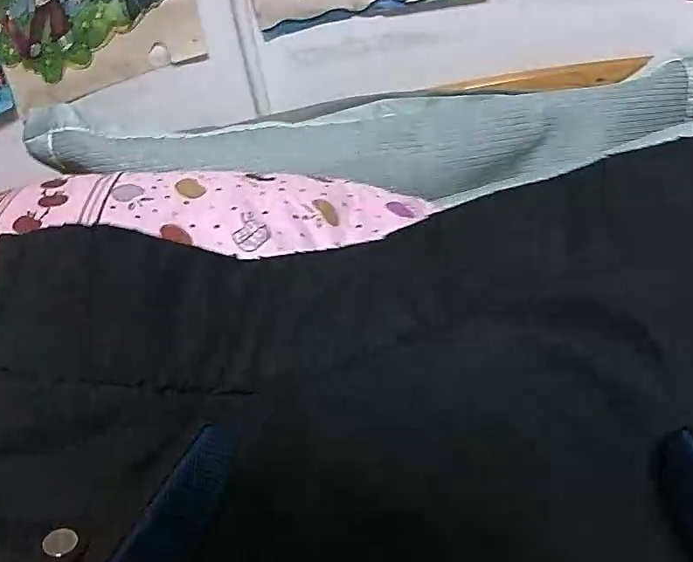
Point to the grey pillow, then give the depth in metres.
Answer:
[419,140], 0.474 metres

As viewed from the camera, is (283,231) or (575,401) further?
(283,231)

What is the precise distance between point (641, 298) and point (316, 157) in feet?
1.227

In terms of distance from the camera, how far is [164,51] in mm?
535

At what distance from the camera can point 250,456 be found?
124 millimetres

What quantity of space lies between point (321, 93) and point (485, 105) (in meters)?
0.192

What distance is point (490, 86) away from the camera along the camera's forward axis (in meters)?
0.526

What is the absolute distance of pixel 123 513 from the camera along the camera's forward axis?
0.084 metres

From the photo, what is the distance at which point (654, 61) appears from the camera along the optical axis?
49.7cm

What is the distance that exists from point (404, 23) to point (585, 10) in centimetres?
22.1

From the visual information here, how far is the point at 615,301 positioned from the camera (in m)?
0.132

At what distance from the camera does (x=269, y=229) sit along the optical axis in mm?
302

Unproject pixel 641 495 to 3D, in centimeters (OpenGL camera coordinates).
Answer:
(6.2, -4.7, -9.7)

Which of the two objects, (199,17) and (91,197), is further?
(199,17)

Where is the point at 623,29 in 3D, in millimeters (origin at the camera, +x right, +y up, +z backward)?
(330, 316, -550)

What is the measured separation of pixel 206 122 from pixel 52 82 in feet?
0.660

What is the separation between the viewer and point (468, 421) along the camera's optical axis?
0.116 metres
